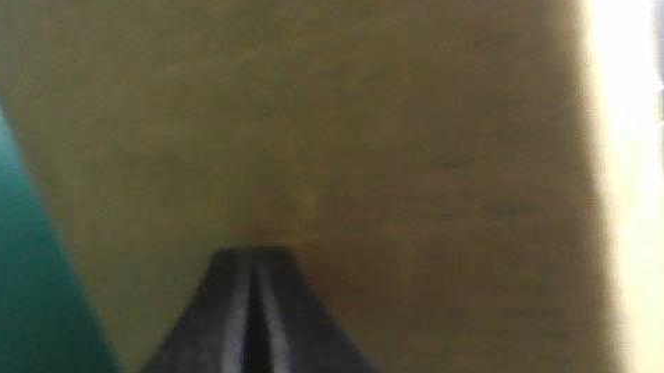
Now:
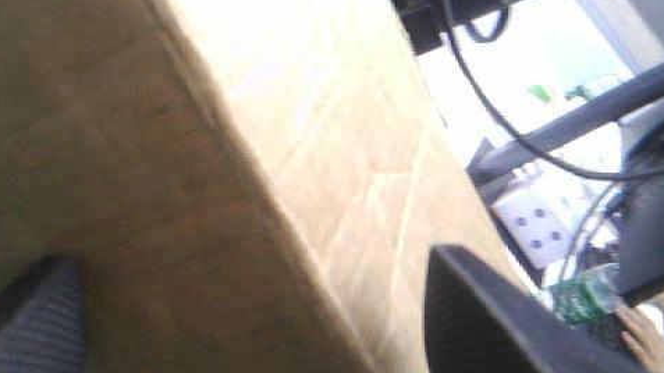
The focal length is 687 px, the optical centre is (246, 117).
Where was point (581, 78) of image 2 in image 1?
hidden
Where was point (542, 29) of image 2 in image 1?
hidden
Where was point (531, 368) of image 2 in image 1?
on the gripper
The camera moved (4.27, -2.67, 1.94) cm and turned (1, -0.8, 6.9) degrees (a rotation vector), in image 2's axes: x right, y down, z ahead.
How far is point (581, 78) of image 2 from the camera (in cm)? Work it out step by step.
Same point in image 1: hidden, so can't triangulate
Depth ≈ 220.2 cm
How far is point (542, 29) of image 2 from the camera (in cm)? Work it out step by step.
Same point in image 1: hidden, so can't triangulate
Depth ≈ 225.7 cm
